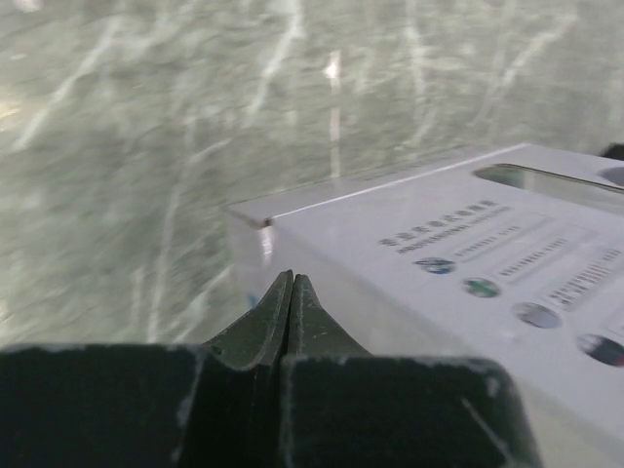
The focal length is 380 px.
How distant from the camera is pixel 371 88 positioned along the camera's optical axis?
297 mm

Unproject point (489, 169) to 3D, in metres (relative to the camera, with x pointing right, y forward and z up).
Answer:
(0.138, 0.292, 0.052)

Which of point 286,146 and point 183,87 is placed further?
point 286,146

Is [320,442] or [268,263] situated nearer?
[320,442]

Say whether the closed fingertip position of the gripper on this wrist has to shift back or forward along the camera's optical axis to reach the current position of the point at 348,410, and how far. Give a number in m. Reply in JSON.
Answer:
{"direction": "back", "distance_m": 0.118}

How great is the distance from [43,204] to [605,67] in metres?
0.668

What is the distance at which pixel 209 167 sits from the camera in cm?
23.7

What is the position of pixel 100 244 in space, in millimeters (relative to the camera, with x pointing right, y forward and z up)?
(-117, 211, -4)

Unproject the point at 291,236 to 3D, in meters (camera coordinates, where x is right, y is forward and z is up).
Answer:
(-0.011, 0.206, 0.000)

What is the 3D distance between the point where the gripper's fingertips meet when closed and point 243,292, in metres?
0.125

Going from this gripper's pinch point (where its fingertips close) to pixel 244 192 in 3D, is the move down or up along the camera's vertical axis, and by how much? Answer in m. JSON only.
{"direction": "up", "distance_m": 0.047}

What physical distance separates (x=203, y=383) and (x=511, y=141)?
1.533 feet

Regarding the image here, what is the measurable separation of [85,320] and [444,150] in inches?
12.64

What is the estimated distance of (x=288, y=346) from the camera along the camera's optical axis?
0.264 ft

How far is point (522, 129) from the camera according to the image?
0.430 metres

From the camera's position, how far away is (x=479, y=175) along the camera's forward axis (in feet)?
0.913

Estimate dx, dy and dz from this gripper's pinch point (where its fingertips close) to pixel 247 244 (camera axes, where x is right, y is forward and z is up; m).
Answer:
(-0.033, 0.087, 0.013)

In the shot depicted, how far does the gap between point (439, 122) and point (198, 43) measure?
0.225 metres

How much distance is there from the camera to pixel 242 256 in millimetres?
248

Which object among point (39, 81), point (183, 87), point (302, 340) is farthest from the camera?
point (183, 87)

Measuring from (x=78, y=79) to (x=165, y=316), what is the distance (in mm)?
141

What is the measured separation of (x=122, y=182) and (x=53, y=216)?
0.038 metres

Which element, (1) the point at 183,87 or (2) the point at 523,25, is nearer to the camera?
(1) the point at 183,87

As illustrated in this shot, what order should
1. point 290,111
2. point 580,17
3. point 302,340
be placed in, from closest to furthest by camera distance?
point 302,340 < point 290,111 < point 580,17

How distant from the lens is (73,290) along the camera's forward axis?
0.683 feet

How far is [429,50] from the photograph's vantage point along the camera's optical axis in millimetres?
323

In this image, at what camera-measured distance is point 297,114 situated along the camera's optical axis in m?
0.265
